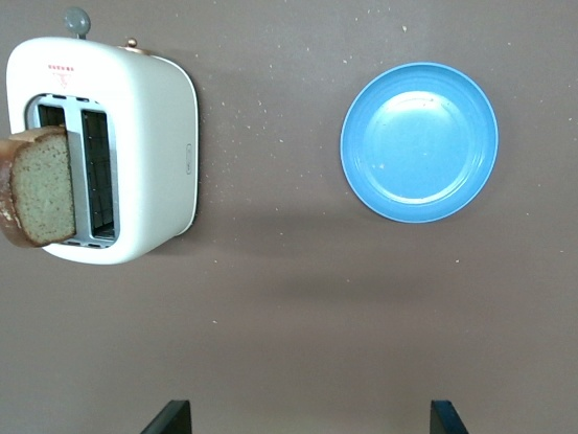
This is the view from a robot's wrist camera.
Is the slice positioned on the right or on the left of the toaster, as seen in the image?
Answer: Left
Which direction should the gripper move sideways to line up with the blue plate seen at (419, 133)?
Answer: Right
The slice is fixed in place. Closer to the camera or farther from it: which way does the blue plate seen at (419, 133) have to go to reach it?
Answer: Closer
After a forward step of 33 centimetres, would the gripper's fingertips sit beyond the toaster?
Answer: Yes
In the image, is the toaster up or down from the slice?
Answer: Up
